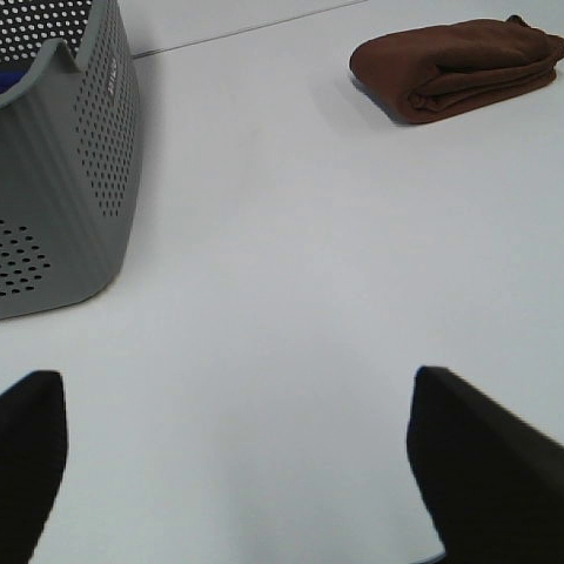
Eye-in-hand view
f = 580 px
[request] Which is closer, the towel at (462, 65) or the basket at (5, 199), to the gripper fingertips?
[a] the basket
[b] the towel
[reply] a
